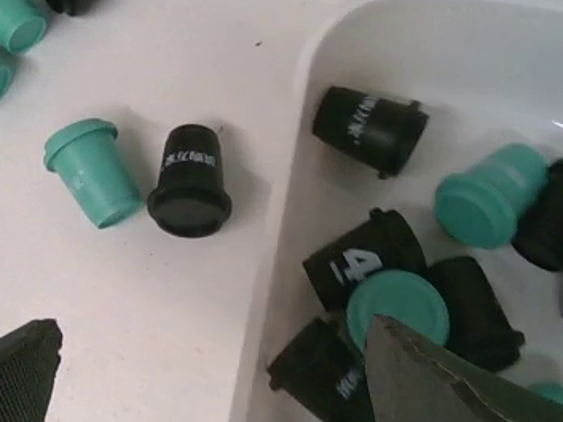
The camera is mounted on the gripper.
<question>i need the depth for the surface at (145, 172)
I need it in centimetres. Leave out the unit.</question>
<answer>29.3</answer>
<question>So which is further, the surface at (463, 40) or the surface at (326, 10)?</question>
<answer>surface at (326, 10)</answer>
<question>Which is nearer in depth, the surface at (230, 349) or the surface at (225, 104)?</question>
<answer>surface at (230, 349)</answer>
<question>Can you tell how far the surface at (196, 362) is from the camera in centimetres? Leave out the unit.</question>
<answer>26.1</answer>
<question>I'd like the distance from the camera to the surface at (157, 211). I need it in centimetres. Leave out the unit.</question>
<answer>26.1</answer>
